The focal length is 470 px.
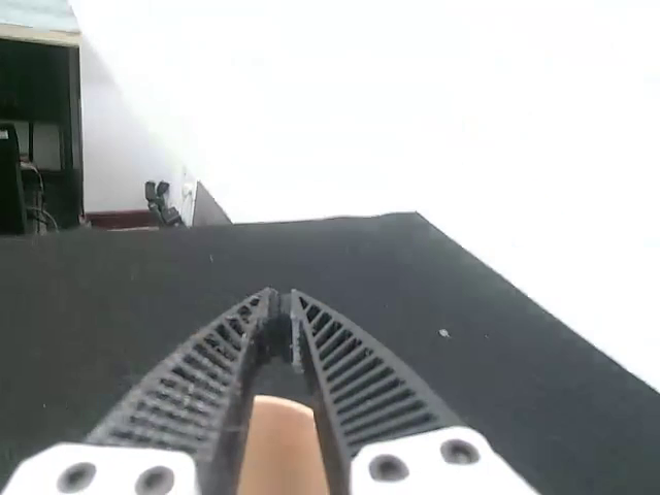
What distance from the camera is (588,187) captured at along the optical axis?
0.47 meters

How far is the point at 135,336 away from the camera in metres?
0.32

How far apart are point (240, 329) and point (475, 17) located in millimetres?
535

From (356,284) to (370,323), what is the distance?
52 mm

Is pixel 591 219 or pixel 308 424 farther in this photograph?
pixel 591 219

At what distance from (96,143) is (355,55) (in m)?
1.08

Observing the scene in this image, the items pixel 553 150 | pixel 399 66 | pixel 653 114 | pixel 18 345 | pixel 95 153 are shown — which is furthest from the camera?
pixel 95 153

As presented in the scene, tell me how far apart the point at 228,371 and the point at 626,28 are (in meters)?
0.48

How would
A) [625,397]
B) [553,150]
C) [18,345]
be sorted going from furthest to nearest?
1. [553,150]
2. [625,397]
3. [18,345]

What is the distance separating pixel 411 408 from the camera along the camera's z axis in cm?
9.1

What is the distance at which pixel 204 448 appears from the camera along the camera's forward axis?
82 mm

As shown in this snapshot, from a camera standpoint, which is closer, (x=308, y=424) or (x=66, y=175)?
(x=308, y=424)

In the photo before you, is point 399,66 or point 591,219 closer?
point 591,219

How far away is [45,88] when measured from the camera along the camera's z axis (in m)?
1.37

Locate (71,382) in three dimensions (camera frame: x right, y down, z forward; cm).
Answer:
(-14.9, 8.4, 27.8)

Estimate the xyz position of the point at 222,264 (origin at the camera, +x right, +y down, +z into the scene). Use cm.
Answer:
(-8.8, 2.1, 40.5)

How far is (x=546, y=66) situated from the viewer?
48.2 centimetres

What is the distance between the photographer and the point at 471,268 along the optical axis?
1.563ft

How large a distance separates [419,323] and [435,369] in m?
0.05

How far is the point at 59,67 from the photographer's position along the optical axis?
1368mm

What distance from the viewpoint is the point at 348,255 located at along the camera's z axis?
17.90 inches

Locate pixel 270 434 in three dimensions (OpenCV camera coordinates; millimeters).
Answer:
(-18, 66, 160)

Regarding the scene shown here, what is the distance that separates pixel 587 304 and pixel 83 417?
0.45 m
